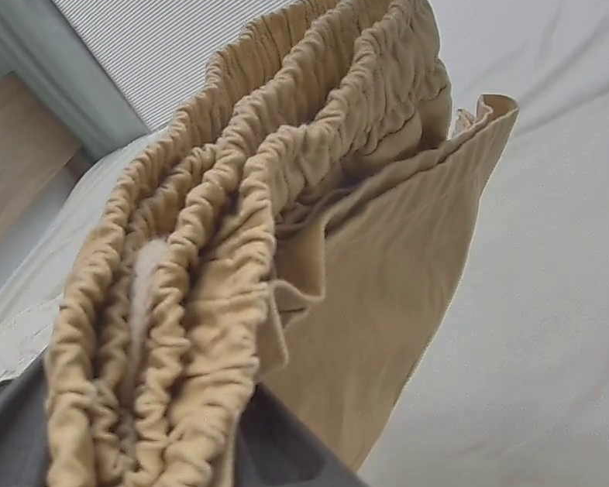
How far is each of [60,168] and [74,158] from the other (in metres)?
0.12

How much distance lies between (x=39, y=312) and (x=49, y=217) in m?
0.74

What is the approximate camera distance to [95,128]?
1.22 metres

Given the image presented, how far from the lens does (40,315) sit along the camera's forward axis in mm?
562

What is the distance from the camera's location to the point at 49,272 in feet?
2.65

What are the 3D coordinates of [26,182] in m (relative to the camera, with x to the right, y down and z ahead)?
(-0.844, -0.155, 1.037)

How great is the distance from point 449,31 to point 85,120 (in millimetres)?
1139

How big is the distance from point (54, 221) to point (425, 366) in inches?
42.37

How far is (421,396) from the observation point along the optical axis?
33.3 centimetres

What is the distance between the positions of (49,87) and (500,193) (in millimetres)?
1315

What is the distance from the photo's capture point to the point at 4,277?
949mm

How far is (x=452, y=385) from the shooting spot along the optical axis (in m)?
0.33

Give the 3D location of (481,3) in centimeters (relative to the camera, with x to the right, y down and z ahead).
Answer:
(37.3, -41.6, 70.5)

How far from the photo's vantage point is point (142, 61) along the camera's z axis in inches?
46.60

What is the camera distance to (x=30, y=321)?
1.809 ft

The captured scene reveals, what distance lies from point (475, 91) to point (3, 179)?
1197 millimetres

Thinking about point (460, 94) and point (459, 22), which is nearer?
point (460, 94)

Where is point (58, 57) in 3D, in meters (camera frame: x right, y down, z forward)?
(-0.756, -0.576, 1.010)

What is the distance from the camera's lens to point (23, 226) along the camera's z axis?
1044mm
